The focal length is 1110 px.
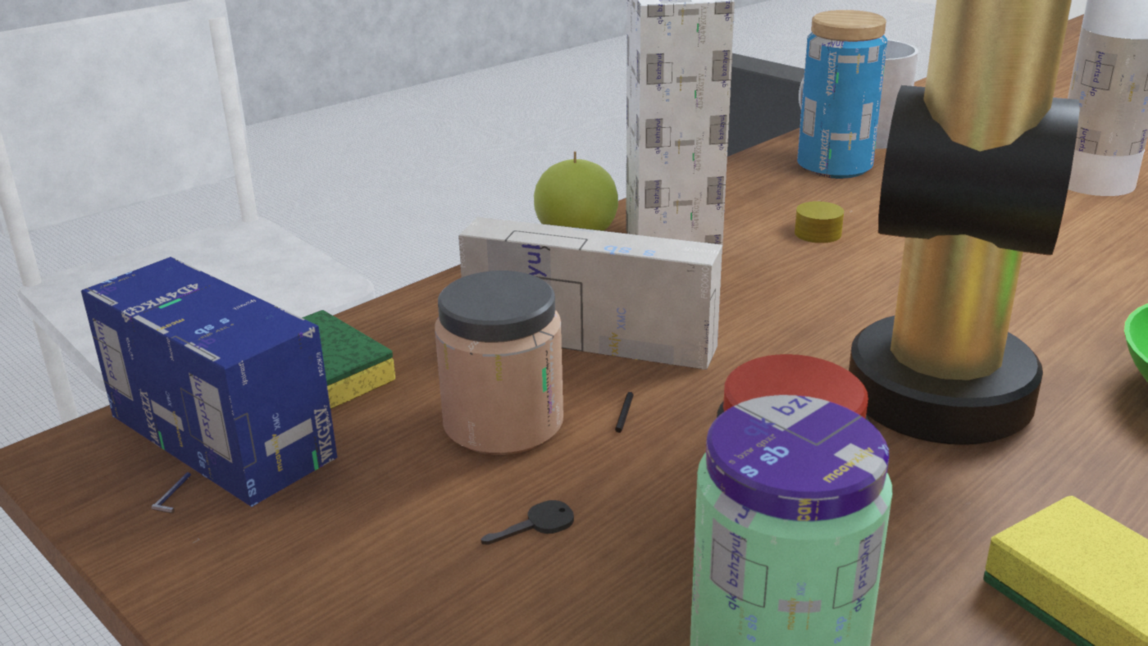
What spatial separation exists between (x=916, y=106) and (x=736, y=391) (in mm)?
222

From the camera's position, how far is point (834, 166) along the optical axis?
110.7 centimetres

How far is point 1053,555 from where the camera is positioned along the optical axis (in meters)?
0.57

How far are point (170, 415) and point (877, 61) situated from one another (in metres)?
0.73

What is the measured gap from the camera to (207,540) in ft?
2.09

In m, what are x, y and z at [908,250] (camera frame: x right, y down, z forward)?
(0.211, -0.046, 0.702)

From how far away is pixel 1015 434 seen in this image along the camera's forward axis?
2.349 feet

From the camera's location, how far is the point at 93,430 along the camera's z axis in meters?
0.74

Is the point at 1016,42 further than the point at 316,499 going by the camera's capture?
No

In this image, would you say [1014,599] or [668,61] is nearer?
[1014,599]

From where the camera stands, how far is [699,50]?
2.869 feet

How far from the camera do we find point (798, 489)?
17.52 inches

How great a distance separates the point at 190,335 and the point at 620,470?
10.58 inches

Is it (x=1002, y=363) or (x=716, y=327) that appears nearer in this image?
(x=1002, y=363)

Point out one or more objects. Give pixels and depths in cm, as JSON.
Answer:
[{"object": "box", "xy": [213, 376], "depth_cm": 62.9}, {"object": "jar", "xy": [499, 361], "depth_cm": 66.7}]

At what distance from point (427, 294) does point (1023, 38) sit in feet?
1.61

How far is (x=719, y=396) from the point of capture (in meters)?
0.76

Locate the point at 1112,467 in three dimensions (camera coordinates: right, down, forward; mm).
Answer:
(330, 89, 682)
